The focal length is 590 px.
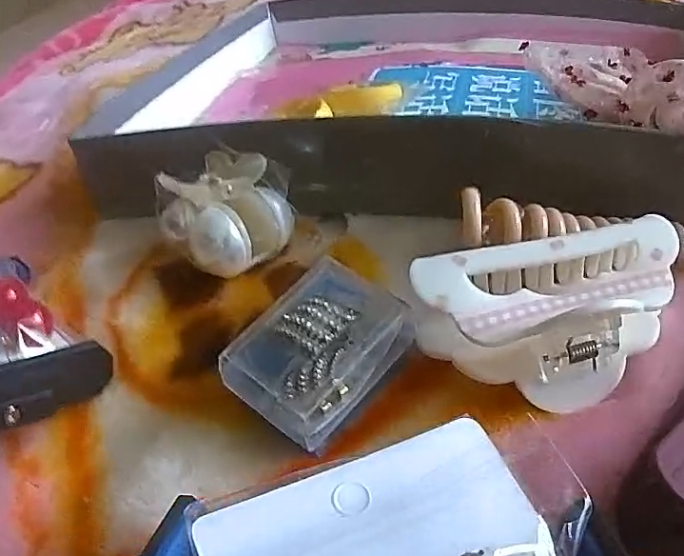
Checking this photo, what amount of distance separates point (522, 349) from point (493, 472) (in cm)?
3.7

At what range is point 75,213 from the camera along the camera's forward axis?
264 millimetres

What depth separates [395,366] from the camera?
6.32 inches

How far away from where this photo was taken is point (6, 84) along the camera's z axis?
21.04 inches

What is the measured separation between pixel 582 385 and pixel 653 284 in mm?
32

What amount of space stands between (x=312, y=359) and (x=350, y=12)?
320mm

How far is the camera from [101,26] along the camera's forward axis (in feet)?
2.16

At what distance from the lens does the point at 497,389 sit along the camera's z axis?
15.0 cm

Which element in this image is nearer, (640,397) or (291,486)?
(291,486)

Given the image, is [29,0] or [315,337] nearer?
[315,337]

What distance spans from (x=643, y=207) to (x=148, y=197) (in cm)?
19.1

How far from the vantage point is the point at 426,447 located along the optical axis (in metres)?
0.11

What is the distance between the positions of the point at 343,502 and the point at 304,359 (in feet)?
0.14

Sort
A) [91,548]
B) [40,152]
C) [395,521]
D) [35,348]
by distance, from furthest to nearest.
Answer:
[40,152], [35,348], [91,548], [395,521]

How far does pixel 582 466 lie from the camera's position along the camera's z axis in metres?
0.13

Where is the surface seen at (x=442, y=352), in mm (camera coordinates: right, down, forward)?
(26, 19, 149)

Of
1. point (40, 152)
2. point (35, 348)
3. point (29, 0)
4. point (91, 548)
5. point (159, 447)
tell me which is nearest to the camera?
point (91, 548)

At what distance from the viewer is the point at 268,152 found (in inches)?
8.15

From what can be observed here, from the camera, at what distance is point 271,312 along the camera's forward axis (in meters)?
0.15

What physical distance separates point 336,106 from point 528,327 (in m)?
0.17

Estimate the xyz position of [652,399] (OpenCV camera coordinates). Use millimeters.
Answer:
(81, 30, 135)

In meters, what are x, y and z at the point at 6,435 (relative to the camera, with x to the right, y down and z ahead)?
(-0.108, 0.046, 0.160)

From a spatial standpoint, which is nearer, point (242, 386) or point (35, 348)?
point (242, 386)
